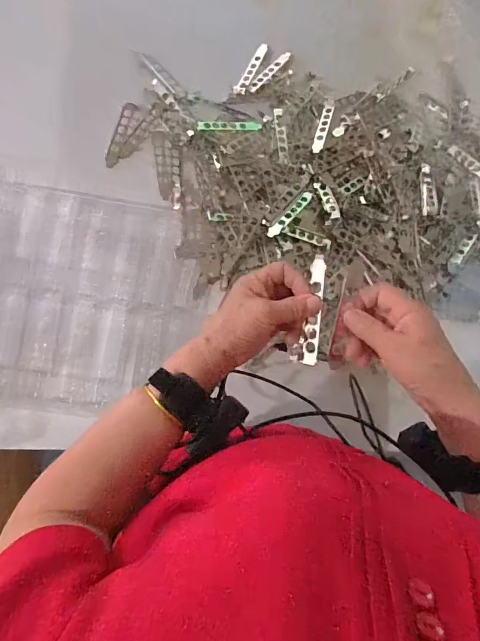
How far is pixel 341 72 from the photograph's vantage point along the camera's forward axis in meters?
0.784

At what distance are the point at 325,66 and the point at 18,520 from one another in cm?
87.9

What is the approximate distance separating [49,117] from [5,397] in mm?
521

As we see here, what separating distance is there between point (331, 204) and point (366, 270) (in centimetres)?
13.0

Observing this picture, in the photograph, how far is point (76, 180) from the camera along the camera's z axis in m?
0.648

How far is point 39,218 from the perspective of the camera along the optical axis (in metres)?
0.634

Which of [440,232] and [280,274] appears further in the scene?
[440,232]

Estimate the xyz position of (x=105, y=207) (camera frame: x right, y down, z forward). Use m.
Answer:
(-0.222, -0.186, 0.650)

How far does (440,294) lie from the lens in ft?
2.419

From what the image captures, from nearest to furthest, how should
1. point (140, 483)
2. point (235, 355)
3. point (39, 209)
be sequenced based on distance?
point (140, 483) < point (235, 355) < point (39, 209)

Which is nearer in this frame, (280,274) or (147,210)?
(280,274)

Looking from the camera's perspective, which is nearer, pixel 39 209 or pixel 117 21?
pixel 39 209

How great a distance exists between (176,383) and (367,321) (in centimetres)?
19.8

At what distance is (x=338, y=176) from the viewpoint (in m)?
0.706

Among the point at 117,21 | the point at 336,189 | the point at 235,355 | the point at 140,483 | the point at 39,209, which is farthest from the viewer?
the point at 117,21

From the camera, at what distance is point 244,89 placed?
2.344ft

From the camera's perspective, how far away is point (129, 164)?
67.7cm

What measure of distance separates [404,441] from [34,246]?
609mm

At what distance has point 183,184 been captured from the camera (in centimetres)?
68.5

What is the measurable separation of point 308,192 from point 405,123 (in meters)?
0.249

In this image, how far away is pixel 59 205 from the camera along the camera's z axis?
632 mm

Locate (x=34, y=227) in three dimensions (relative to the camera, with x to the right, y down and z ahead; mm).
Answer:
(-333, -151, 635)

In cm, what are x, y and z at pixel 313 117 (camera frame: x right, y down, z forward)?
(13.3, -36.7, 71.8)
